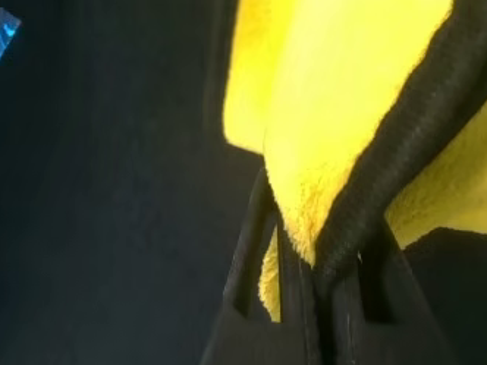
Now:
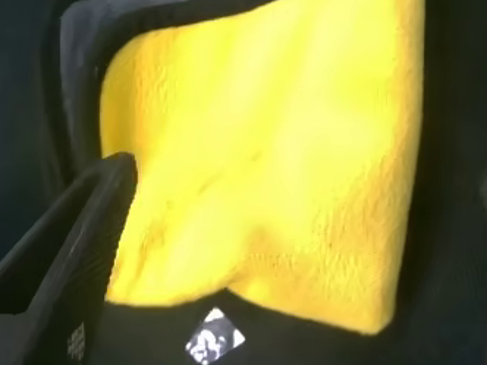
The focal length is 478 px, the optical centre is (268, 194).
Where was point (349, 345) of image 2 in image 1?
out of view
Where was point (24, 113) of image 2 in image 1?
out of view
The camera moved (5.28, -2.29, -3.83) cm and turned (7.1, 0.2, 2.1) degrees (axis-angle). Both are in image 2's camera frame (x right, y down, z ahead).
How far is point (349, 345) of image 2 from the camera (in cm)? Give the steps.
In image 1: out of view, so can't triangulate
Estimated depth ≈ 20.9 cm
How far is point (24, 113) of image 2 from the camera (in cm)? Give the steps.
In image 1: out of view, so can't triangulate
Estimated depth ≈ 27.0 cm
